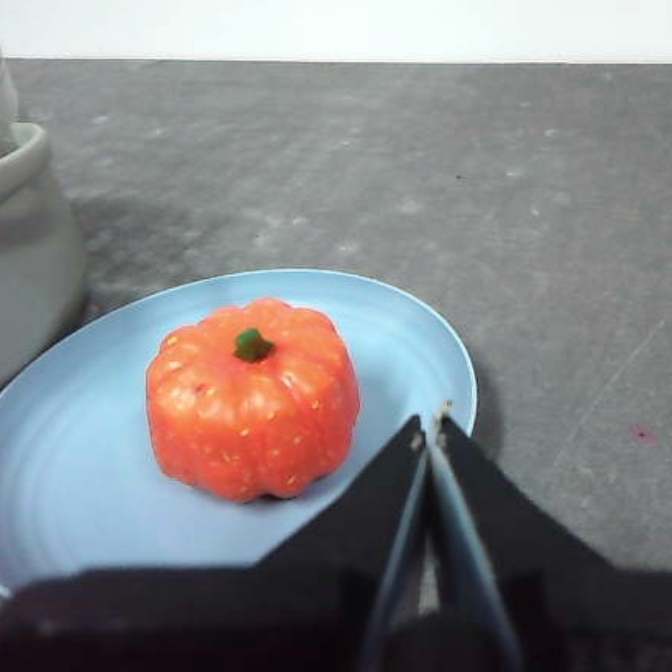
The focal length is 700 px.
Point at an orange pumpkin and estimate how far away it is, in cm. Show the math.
Position in the image: (250, 394)
Endpoints: (148, 410), (357, 389)
Size in the image = sqrt((357 - 148)**2 + (410 - 389)**2) = 210 px
Actual size ~ 7.4 cm
Distance = focal length * actual size / size in the image = 700 * 7.4 / 210 = 24.7 cm
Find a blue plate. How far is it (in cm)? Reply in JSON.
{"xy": [59, 469], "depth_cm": 28.5}
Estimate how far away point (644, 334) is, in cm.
34.1
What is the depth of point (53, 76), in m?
0.801
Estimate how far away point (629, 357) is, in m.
0.327
